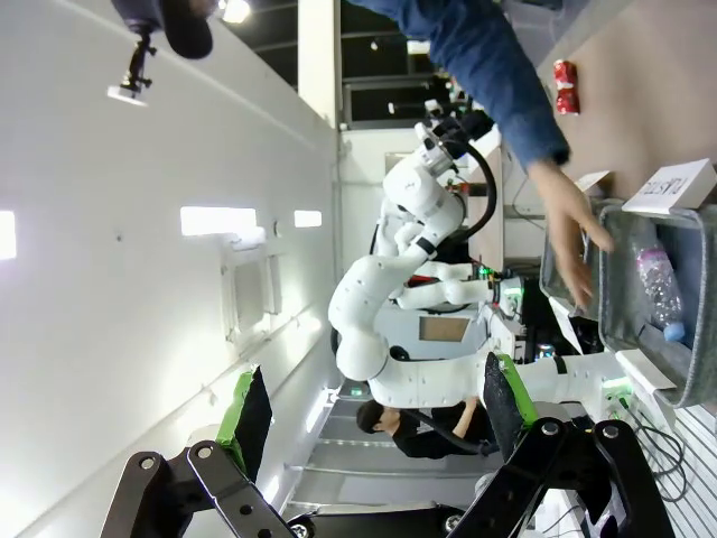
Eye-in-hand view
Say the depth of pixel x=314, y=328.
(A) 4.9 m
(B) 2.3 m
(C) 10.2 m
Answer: (A)
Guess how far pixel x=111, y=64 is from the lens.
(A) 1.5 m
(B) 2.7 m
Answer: (A)
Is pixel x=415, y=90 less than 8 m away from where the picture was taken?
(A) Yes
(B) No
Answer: (A)
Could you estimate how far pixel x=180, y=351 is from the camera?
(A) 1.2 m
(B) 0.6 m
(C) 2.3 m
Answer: (C)
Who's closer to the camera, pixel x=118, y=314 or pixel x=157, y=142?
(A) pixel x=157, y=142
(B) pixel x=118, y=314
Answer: (B)
